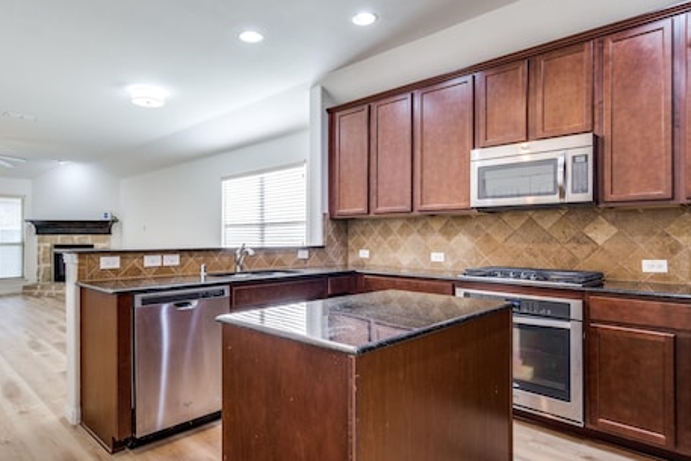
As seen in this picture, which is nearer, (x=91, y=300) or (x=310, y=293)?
(x=91, y=300)

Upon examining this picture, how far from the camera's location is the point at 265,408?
1.36 m

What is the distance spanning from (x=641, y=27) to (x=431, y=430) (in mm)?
2649

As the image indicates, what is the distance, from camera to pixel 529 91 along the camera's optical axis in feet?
10.4

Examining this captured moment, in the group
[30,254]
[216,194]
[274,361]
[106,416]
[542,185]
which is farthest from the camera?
[30,254]

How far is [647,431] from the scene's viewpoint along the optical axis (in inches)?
96.6

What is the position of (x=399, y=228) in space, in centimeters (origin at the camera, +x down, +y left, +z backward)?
(-1, -49, -420)

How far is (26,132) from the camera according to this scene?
18.4 feet

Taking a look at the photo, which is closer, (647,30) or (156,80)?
(647,30)

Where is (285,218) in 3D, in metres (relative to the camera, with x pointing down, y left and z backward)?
(-0.15, 0.77, -5.47)

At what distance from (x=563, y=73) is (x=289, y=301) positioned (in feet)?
7.84

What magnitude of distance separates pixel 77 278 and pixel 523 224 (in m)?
3.13

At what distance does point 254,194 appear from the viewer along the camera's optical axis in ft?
19.2

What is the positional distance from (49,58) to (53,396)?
2.67 m

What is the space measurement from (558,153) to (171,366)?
2.74 m

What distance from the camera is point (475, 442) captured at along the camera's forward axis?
162 centimetres

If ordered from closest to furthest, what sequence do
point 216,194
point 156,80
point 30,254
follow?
point 156,80 < point 216,194 < point 30,254

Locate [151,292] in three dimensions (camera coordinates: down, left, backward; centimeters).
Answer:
(35, 111, -241)

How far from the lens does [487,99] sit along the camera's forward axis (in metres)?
3.36

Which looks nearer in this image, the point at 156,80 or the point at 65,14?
the point at 65,14

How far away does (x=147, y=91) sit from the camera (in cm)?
426

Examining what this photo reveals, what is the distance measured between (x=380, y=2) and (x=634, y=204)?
196 cm

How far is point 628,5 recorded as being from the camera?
2742mm
